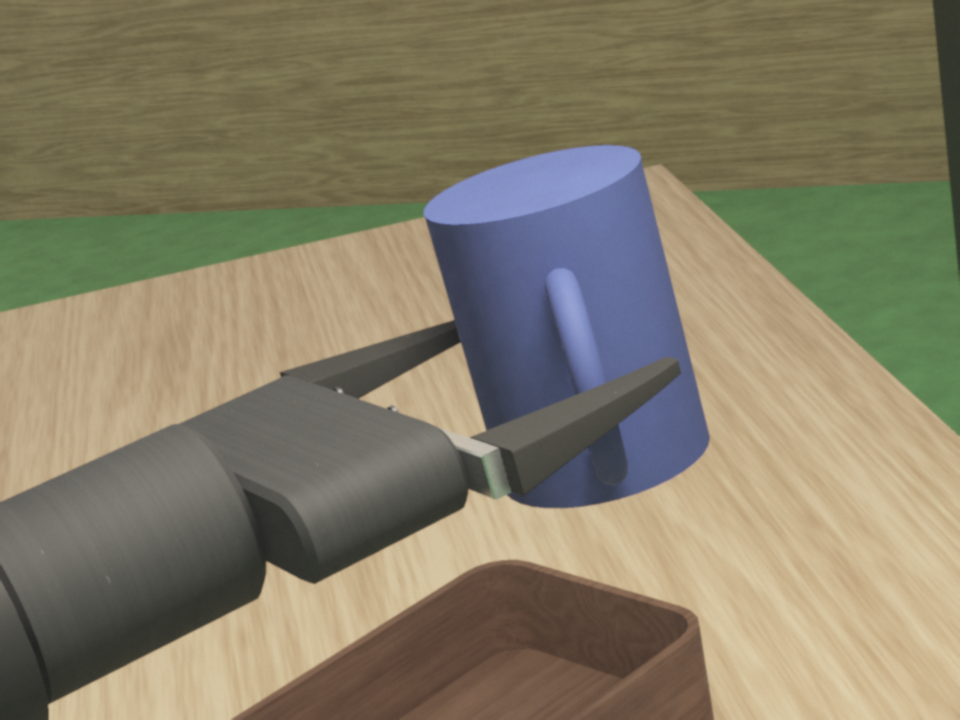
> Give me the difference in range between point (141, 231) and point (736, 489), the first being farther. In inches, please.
119.6 inches
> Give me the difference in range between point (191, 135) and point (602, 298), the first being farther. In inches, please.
141.9 inches
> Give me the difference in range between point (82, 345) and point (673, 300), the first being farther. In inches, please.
39.8 inches
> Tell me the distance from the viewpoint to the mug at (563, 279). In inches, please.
23.1 inches
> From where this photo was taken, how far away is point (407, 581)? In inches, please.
45.1 inches
